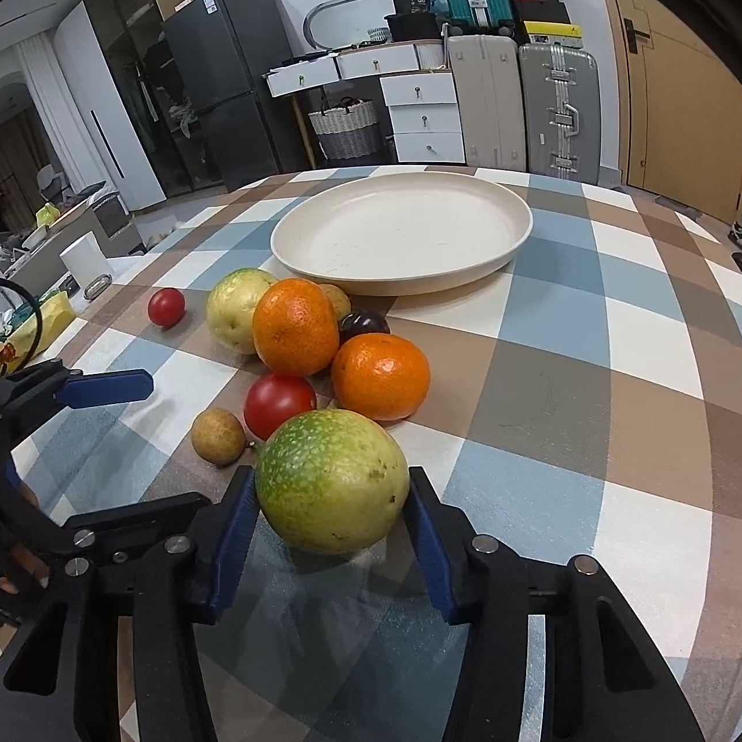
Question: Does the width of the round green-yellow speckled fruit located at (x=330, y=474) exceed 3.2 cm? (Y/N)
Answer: Y

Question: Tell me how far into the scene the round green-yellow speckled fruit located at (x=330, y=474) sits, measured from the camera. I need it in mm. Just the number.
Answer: 96

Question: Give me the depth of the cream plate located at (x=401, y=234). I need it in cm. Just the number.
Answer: 26.5

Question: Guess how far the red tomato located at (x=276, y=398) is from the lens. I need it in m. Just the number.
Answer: 0.148

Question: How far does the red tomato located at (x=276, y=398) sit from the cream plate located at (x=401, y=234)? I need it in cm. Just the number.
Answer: 19.3

